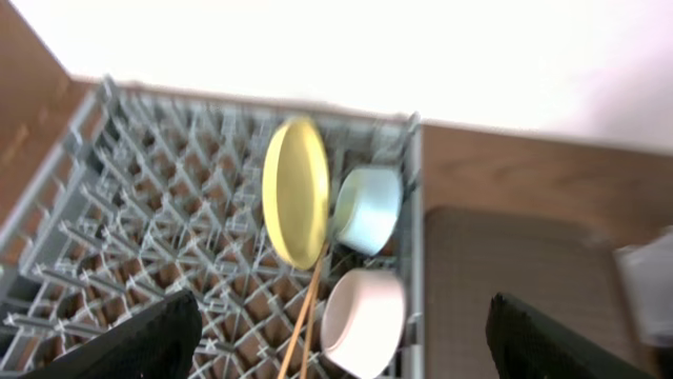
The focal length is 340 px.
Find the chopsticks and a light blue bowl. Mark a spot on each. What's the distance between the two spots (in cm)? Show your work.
Chopsticks: at (302, 315), depth ~ 43.6 cm
Light blue bowl: at (367, 206), depth ~ 40.2 cm
Offset across the image ~ 16.2 cm
Depth offset = 43.6 - 40.2 = 3.4 cm
Total distance = sqrt(offset across the image**2 + depth offset**2) = sqrt(16.2**2 + 3.4**2) = 16.6 cm
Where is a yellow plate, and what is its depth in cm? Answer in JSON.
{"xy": [297, 192], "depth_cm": 43.4}
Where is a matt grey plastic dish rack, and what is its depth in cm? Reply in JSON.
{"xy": [137, 211], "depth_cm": 50.2}
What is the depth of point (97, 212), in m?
0.51
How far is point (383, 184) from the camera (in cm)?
41.2
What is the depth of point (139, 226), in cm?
49.8
